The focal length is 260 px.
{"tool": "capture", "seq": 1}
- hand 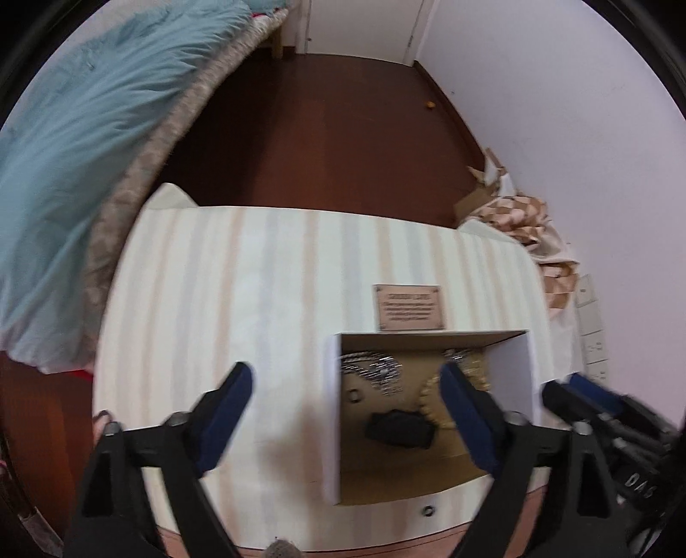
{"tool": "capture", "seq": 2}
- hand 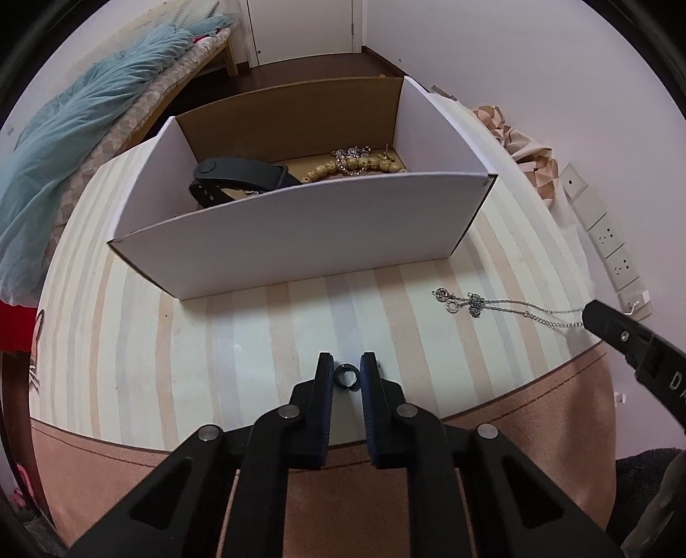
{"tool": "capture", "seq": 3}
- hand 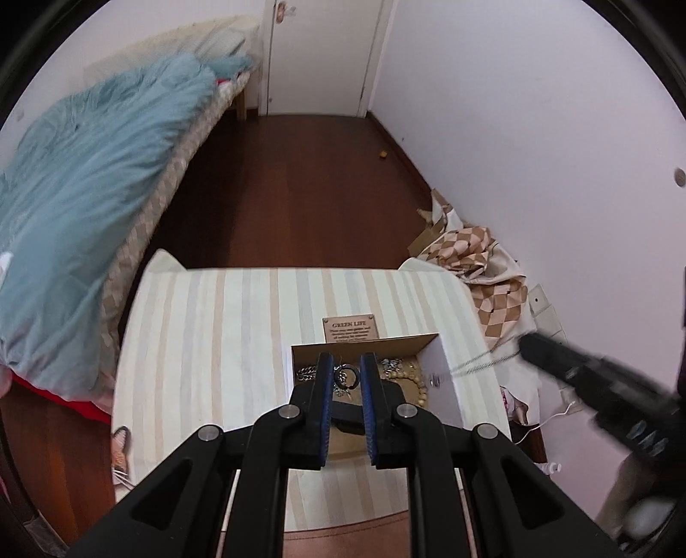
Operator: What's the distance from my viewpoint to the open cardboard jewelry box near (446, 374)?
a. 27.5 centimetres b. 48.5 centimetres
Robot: a.
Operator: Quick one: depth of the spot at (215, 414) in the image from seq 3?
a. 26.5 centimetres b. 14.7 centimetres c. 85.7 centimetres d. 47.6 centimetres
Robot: a.
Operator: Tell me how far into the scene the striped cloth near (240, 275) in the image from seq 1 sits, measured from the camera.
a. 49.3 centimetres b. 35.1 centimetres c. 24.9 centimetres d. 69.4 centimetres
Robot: c.
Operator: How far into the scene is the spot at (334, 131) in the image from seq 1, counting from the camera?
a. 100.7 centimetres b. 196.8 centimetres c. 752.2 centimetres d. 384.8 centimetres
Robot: a.
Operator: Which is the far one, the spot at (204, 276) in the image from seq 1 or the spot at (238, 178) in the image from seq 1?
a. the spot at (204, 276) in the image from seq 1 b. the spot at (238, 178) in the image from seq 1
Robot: b.
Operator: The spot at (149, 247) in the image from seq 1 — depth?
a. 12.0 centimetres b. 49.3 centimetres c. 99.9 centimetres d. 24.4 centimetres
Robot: d.
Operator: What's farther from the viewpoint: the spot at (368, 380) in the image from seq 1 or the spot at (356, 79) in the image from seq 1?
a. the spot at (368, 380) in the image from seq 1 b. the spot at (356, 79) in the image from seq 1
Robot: b.
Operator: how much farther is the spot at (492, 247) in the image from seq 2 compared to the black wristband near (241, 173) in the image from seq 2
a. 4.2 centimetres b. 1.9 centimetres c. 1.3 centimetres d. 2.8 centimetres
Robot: a.
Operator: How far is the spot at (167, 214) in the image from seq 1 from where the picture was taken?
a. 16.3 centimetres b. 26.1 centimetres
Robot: b.
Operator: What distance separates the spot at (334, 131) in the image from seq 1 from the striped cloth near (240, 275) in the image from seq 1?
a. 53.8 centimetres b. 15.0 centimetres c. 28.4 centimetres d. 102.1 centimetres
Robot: d.
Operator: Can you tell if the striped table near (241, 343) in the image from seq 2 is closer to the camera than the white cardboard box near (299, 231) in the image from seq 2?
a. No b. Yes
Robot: a.
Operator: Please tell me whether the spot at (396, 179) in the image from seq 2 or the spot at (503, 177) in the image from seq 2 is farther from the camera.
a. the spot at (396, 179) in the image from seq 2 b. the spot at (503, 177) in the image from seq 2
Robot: b.
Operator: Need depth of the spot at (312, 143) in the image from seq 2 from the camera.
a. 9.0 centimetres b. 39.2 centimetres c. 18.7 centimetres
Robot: c.
